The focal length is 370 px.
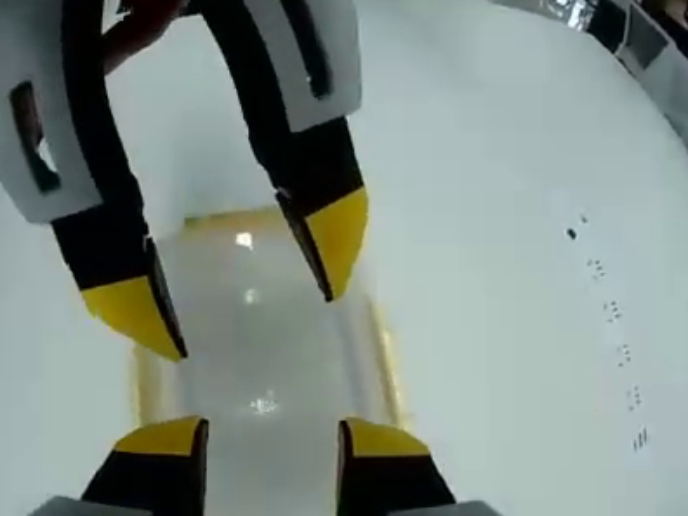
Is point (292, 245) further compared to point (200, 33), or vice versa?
point (200, 33)

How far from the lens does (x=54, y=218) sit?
6.5 centimetres

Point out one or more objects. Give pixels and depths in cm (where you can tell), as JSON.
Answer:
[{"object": "yellow latch", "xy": [388, 363], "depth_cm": 22.4}, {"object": "clear container", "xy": [254, 337]}]

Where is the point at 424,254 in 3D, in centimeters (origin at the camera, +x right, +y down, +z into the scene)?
(5.9, -0.2, 26.4)

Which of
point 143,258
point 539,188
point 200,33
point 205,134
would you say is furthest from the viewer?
point 200,33

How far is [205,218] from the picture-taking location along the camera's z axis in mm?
251

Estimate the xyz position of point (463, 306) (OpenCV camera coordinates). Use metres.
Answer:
(0.086, 0.034, 0.250)

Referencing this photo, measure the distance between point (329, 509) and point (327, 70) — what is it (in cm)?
21.6

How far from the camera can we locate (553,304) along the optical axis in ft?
0.860

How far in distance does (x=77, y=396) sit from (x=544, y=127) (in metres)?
0.515

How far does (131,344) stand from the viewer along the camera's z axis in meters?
0.202

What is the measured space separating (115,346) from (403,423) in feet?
0.624

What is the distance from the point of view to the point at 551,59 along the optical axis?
18.83 inches

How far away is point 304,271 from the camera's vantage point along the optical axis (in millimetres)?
244

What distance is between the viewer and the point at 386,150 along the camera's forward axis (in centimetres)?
30.6

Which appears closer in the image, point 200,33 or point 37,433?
point 37,433

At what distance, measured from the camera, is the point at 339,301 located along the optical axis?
0.783 ft

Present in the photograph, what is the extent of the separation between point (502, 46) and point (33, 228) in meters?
0.638
